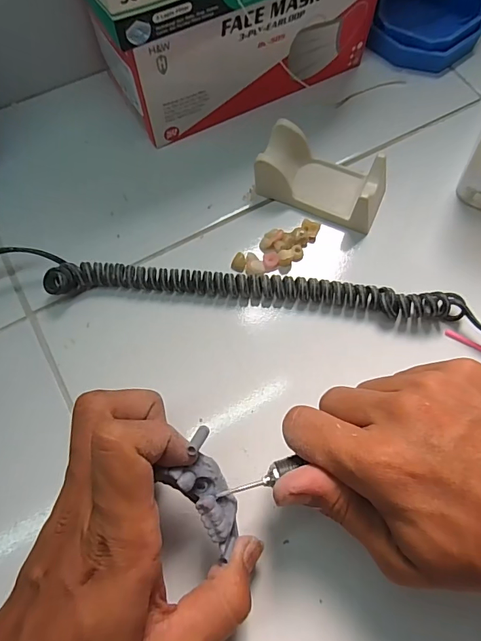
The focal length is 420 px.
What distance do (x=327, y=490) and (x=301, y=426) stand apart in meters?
0.03

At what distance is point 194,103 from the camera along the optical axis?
1.044ft

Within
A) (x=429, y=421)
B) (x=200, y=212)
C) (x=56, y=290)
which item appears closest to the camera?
(x=429, y=421)

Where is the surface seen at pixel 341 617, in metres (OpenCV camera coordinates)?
(0.052, 0.154, 0.215)

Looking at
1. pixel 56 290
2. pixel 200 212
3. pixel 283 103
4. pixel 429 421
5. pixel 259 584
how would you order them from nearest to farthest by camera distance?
pixel 429 421
pixel 259 584
pixel 56 290
pixel 200 212
pixel 283 103

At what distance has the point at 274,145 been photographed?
0.31m

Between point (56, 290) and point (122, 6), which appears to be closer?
point (122, 6)

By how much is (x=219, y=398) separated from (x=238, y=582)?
102 mm

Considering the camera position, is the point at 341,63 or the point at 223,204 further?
the point at 341,63

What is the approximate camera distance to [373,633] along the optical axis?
212 millimetres

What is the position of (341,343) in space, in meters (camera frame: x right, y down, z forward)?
(0.066, 0.015, 0.273)

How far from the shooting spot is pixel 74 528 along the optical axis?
0.18m

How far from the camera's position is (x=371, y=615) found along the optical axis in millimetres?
214

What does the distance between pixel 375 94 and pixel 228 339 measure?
253 mm

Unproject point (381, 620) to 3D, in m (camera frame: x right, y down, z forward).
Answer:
(0.073, 0.154, 0.213)

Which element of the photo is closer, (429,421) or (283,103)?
(429,421)

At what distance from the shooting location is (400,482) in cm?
17.2

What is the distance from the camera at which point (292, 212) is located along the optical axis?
31.6cm

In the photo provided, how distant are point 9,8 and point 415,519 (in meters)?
0.58

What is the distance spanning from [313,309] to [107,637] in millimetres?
207

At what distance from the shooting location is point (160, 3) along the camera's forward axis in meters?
0.24

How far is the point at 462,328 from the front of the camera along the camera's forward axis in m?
0.28

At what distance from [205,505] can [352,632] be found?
0.342 ft
